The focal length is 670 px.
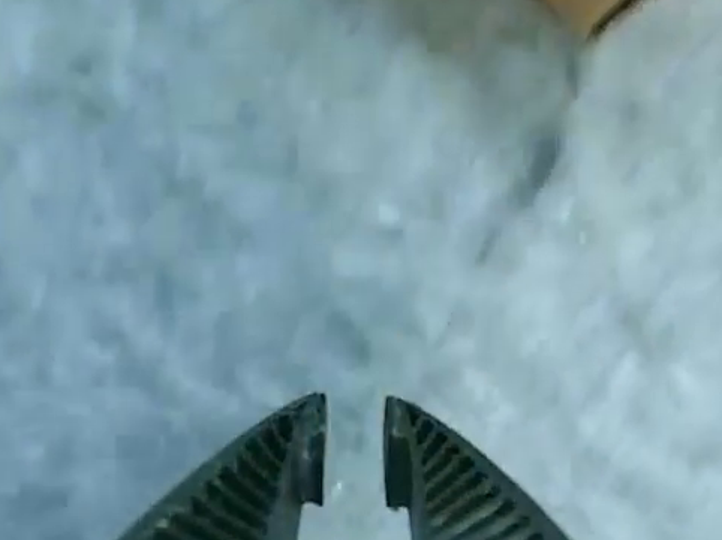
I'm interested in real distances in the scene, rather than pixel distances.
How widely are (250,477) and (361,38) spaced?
9.4 centimetres

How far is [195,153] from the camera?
0.136 m

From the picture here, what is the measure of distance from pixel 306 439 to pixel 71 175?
6.8cm

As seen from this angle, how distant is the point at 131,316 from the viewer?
0.129m

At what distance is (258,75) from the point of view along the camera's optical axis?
0.141 meters

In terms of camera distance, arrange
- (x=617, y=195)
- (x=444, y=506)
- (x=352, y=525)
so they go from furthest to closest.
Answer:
(x=617, y=195) → (x=352, y=525) → (x=444, y=506)

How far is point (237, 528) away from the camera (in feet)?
0.295

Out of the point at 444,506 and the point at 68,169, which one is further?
the point at 68,169

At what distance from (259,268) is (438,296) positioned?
3.7 centimetres

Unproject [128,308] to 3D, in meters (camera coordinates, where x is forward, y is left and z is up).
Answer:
(0.129, 0.044, -0.007)

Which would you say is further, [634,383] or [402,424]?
[634,383]

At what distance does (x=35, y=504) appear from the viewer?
0.400ft

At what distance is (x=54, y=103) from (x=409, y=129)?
69 millimetres

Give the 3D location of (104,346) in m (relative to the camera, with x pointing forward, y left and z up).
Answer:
(0.128, 0.047, -0.014)

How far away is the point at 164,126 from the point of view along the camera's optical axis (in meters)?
0.136

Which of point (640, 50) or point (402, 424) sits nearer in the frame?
point (402, 424)

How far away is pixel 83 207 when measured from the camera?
0.131 m

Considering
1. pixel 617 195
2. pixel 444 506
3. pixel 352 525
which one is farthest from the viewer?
pixel 617 195

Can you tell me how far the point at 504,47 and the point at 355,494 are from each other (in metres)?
0.102

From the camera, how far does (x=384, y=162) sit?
0.143m

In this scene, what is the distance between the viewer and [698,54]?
160mm

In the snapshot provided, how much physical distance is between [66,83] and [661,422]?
0.459 feet

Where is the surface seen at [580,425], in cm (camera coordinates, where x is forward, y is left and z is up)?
(14.0, -4.6, -3.3)
